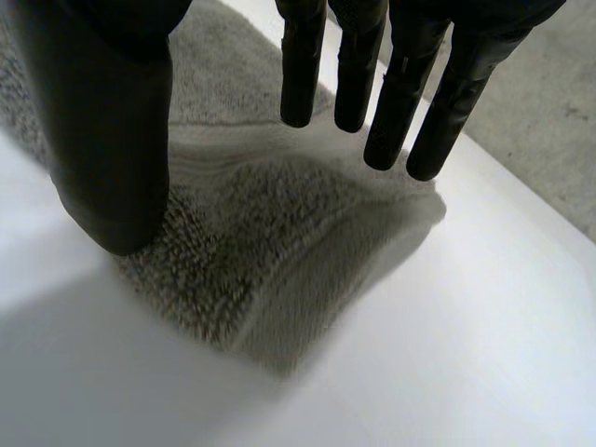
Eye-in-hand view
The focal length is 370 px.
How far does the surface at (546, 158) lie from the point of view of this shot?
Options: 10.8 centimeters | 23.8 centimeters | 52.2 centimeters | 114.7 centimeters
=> 52.2 centimeters
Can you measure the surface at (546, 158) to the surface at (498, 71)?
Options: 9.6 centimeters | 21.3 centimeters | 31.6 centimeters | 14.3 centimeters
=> 14.3 centimeters
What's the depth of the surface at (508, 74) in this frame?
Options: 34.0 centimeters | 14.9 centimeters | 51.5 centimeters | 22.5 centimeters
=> 51.5 centimeters
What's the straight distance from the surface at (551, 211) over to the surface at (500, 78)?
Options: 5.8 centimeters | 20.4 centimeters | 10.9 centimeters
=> 20.4 centimeters
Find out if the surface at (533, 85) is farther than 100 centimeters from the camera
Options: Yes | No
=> No
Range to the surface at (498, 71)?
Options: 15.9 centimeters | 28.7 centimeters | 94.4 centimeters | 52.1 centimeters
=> 52.1 centimeters
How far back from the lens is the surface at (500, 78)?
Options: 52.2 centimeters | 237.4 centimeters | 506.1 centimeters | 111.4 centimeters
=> 52.2 centimeters
